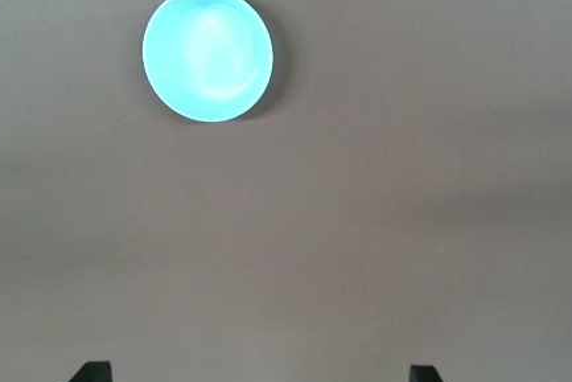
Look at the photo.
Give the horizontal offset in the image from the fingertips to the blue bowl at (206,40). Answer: That's 7.6 cm to the left.
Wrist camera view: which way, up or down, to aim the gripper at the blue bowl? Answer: It has to go up to point at the blue bowl.
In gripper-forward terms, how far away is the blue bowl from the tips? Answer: 35.8 cm ahead.
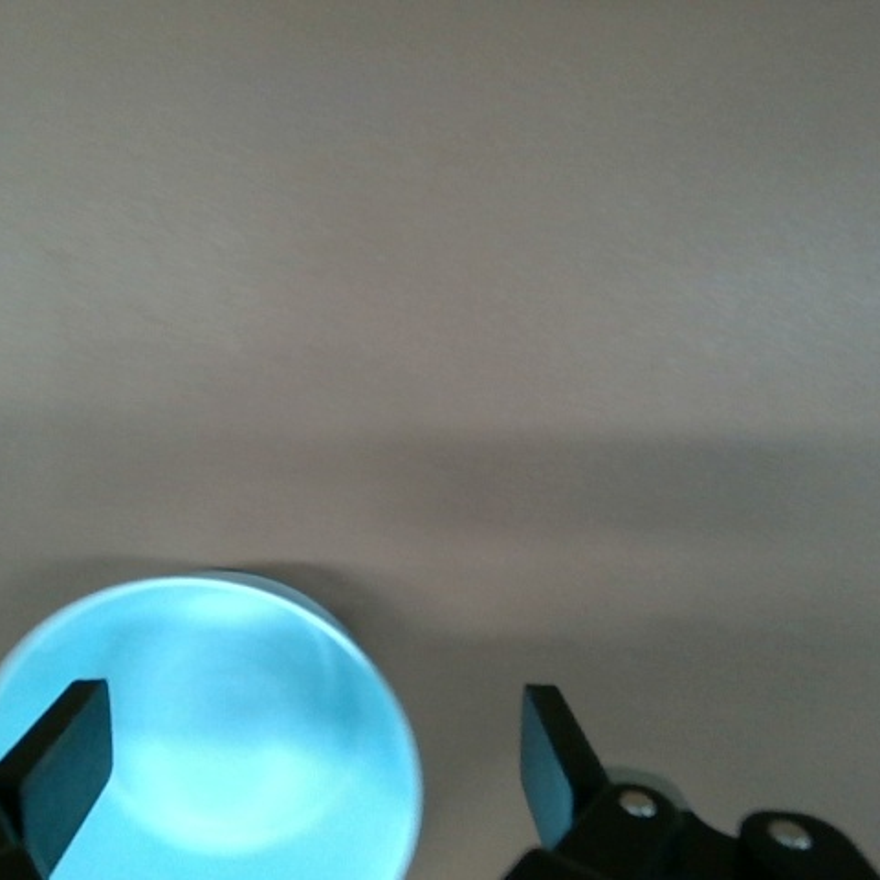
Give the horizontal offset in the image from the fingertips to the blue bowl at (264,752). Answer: That's 2.2 cm to the left.
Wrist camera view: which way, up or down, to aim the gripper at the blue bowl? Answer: It has to go down to point at the blue bowl.
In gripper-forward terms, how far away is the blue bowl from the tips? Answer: 5.9 cm ahead.
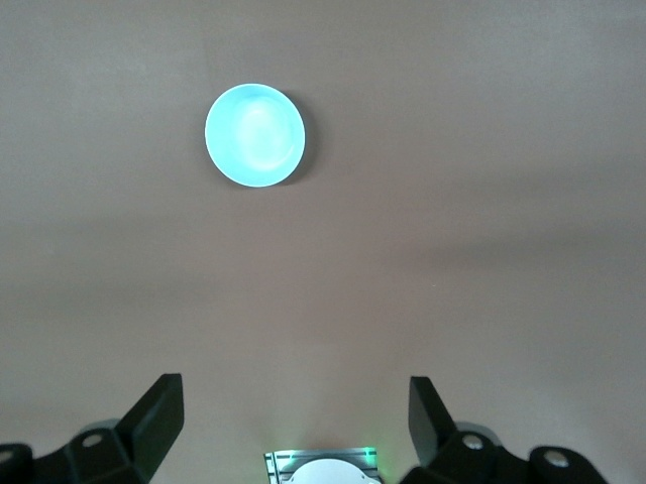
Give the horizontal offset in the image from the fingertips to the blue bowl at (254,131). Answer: That's 7.7 cm to the left.
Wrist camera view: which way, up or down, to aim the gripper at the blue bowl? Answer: It has to go up to point at the blue bowl.
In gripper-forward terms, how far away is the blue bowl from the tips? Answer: 35.9 cm ahead.
